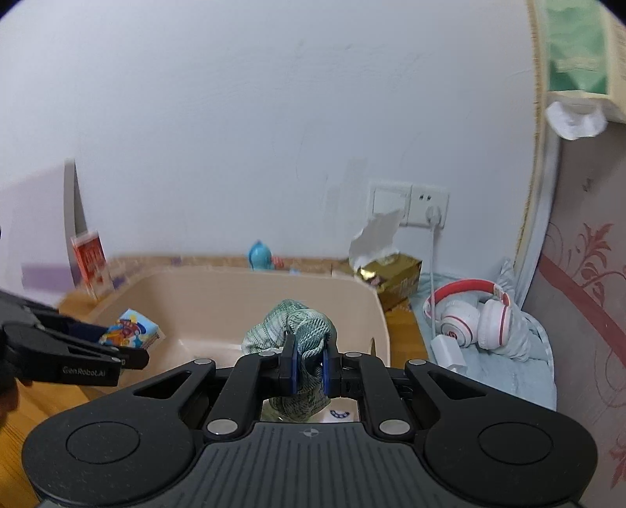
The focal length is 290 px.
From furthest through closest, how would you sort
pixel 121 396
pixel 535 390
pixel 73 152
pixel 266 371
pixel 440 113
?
pixel 73 152 → pixel 440 113 → pixel 535 390 → pixel 266 371 → pixel 121 396

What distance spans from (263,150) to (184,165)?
187 mm

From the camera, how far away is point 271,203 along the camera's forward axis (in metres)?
0.61

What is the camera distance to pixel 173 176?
1.956 feet

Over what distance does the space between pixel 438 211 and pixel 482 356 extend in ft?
1.04

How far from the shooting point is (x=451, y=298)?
55.6cm

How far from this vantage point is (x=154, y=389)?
0.235 ft

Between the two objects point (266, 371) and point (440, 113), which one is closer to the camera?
point (266, 371)

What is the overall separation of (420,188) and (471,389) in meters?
0.57

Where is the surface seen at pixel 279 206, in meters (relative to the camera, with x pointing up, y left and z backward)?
(0.148, 0.065, -0.616)

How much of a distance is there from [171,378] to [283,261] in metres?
0.56

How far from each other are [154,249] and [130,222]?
103 millimetres

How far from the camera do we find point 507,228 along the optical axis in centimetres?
58.3

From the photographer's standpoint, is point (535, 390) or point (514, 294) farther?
point (514, 294)

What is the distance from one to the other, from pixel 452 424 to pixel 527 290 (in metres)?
0.73

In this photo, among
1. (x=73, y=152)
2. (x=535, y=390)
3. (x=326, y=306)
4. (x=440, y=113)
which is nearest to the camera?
(x=326, y=306)

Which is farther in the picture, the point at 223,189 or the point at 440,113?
the point at 223,189

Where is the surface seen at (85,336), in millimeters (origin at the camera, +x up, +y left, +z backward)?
(-57, 210, -212)

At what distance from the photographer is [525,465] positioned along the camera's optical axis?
36mm

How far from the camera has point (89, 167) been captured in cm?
58.9

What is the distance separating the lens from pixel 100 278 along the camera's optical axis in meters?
0.50

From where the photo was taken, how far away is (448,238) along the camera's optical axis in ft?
2.01

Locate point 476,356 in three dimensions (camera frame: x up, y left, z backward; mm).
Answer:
(-145, -298, -446)
